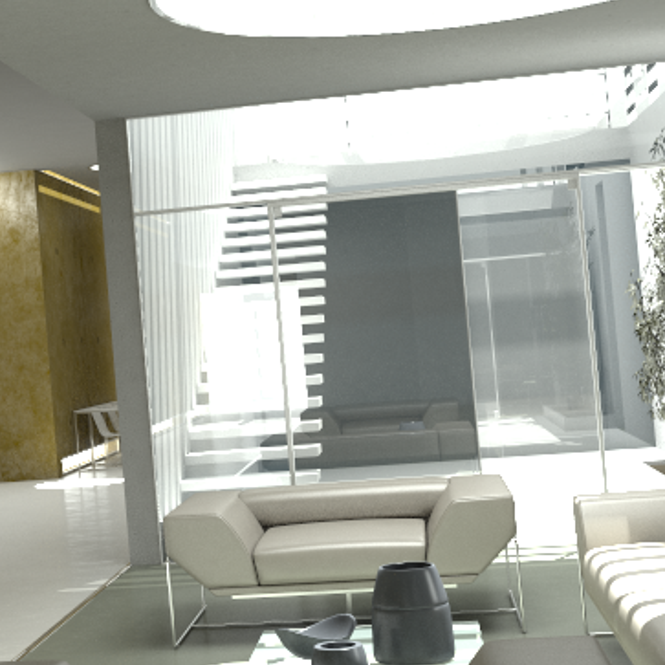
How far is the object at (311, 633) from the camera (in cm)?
553.0
